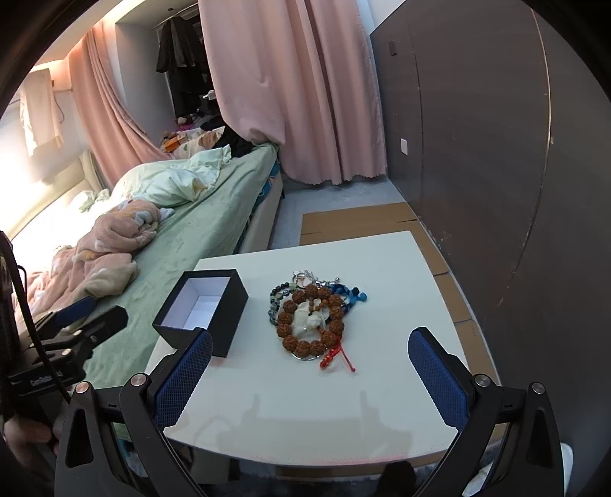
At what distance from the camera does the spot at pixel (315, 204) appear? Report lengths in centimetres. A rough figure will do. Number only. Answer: 154
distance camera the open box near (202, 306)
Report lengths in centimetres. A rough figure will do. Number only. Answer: 36
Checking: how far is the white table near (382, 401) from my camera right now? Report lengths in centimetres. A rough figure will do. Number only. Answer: 20
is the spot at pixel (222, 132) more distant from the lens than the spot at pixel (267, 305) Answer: yes
